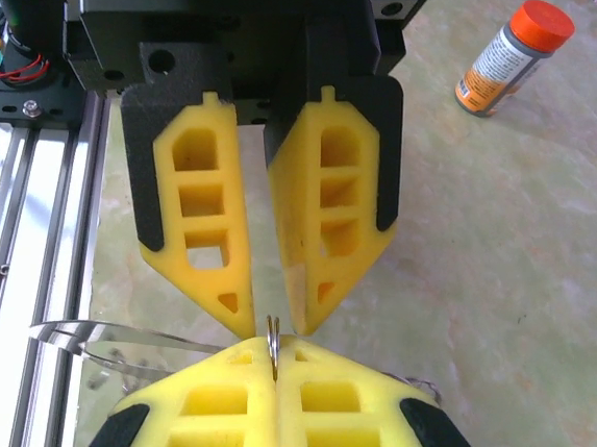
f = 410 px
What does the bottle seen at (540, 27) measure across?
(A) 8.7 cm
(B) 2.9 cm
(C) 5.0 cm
C
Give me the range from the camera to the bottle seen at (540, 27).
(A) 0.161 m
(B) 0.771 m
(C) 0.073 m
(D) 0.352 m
D
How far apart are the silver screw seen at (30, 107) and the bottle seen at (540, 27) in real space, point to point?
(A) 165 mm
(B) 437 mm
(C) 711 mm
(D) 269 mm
B
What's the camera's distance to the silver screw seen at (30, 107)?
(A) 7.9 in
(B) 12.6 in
B
